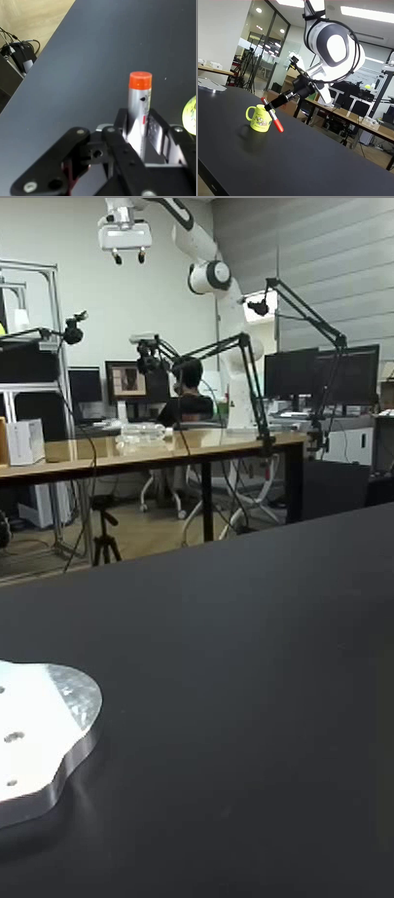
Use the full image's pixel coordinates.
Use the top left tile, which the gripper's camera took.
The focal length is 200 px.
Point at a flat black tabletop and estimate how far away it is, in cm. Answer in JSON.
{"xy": [62, 95], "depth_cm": 31.8}
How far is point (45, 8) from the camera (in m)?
1.291
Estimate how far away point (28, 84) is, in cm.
32.4
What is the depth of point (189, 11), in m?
0.366
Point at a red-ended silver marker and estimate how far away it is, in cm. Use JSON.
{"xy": [139, 114], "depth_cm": 15.2}
